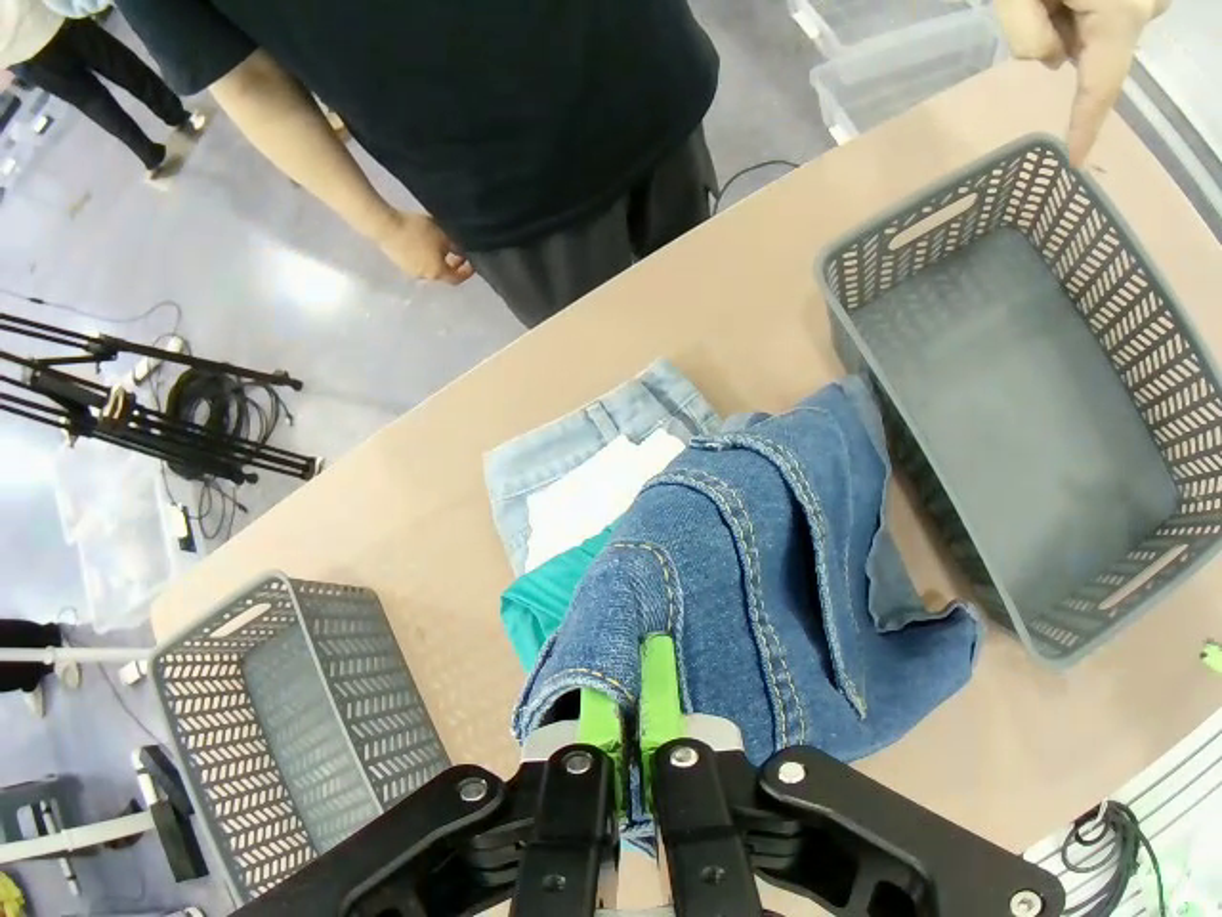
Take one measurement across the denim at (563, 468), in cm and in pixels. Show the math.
Real size ≈ 18.7 cm
Edges: (495, 519), (686, 379)
Apparent size = √((686 - 495)² + (519 - 379)²) = 237 px
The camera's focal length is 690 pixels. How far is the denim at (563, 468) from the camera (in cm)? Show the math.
Depth = focal length × real size / apparent size = 690 × 18.7 / 237 = 54.4 cm
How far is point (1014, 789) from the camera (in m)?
0.429
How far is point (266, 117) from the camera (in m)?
0.516
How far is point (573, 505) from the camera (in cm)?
51.2
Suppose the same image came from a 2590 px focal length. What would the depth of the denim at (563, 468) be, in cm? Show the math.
Depth = focal length × real size / apparent size = 2590 × 18.7 / 237 = 204.4 cm
